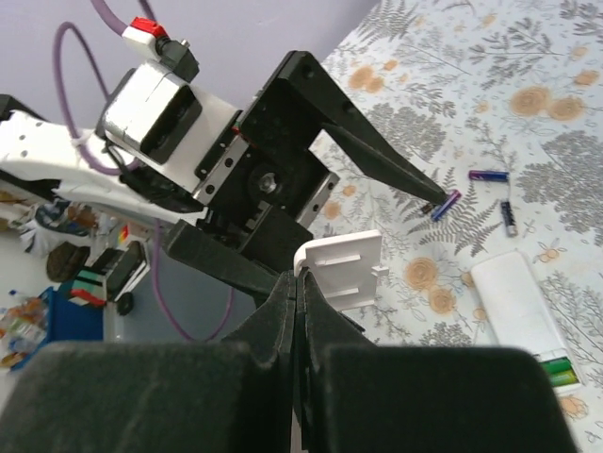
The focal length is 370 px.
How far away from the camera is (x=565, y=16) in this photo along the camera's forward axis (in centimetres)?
43.6

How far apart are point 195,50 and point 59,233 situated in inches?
36.07

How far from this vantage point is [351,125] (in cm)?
22.2

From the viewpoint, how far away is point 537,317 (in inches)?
13.17

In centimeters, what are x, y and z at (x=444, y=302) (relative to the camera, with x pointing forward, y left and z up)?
(41.0, -15.8, -8.0)

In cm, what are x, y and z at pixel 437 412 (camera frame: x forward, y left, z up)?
(3.1, -1.1, -1.5)

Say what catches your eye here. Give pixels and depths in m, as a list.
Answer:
- white battery cover (344, 269): 0.148 m

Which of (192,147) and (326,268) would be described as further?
(192,147)

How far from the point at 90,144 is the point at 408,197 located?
0.373m

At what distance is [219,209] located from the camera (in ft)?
0.771

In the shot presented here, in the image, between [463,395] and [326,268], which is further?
[326,268]

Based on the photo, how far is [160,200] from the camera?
1.145 feet

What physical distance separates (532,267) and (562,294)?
3.6cm

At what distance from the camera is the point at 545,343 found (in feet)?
1.067

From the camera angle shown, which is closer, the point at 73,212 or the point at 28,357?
the point at 73,212

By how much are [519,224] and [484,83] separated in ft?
0.660

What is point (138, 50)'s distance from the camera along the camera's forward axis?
0.186 meters

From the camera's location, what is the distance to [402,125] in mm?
534
